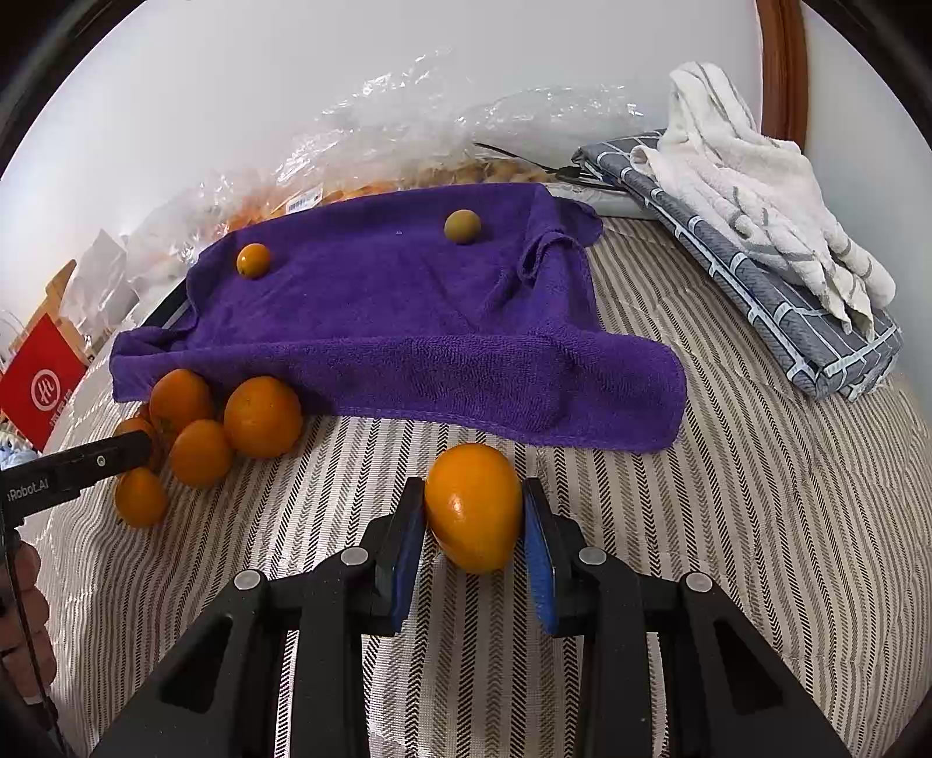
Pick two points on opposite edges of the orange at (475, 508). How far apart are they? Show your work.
True span ≈ 2.8 cm
Endpoints: (426, 508), (521, 508)
Apparent span = 521 - 426 = 95 px
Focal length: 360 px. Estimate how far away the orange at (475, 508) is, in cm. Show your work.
Depth = focal length * true span / apparent span = 360 * 2.8 / 95 = 10.6 cm
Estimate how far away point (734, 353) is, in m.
0.159
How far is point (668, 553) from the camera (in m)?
0.104
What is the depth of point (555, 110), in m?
0.247
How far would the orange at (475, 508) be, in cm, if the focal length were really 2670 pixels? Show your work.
Depth = focal length * true span / apparent span = 2670 * 2.8 / 95 = 78.7 cm
